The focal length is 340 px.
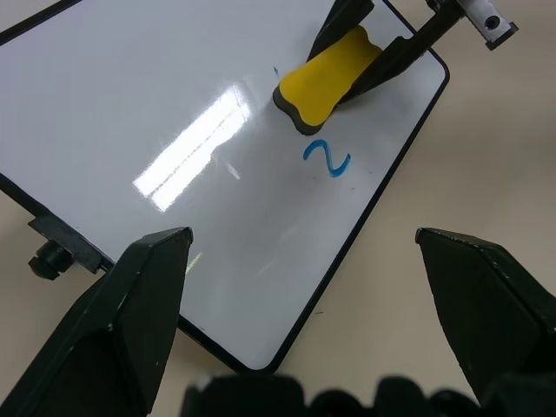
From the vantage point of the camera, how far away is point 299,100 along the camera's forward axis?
0.191 metres

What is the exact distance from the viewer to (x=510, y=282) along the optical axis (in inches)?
2.60

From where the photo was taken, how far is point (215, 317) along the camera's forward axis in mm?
166

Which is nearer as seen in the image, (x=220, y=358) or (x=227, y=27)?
(x=220, y=358)

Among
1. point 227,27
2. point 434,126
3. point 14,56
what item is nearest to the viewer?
point 14,56

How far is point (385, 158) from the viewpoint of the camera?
23.5 centimetres

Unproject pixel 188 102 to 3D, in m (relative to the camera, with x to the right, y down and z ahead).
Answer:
(-0.048, -0.059, 0.188)

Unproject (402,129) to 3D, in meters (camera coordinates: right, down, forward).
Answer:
(0.090, -0.059, 0.248)

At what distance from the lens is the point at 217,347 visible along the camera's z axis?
0.164 metres

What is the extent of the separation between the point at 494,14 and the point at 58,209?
219 mm

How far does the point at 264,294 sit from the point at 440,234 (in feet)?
0.352

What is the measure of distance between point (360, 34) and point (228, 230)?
0.460 ft

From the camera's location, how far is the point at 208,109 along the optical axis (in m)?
0.192

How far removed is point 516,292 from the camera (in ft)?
0.210

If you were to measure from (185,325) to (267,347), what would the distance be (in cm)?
4.3

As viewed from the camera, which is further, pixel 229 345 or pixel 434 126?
pixel 434 126

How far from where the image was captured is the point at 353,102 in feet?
0.773

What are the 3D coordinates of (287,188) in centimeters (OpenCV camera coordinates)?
(0.6, -1.2, 19.9)

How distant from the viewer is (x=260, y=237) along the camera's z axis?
0.186 metres

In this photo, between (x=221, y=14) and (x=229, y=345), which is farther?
(x=221, y=14)

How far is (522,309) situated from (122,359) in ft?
0.239

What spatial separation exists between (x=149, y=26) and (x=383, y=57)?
130 mm

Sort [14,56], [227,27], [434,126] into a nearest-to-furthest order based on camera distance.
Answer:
[14,56], [227,27], [434,126]
